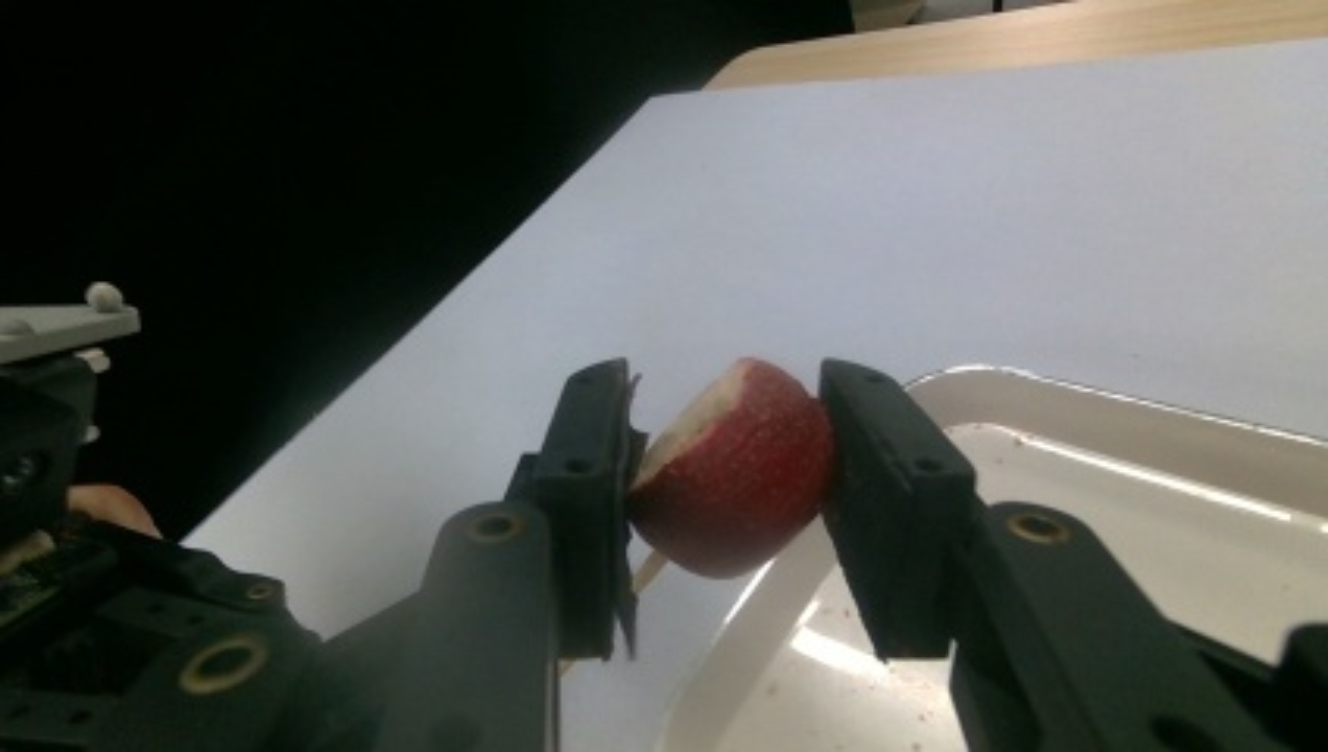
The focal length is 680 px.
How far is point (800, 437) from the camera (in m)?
0.087
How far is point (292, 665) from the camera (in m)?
0.057
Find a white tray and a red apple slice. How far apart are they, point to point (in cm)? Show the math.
White tray: at (1198, 490), depth ≈ 16.0 cm
Red apple slice: at (731, 487), depth ≈ 8.4 cm
Offset across the image ≈ 11.9 cm
Depth offset = 16.0 - 8.4 = 7.6 cm
Distance = √(offset across the image² + depth offset²) = √(11.9² + 7.6²) = 14.1 cm
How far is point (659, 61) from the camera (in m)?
0.748
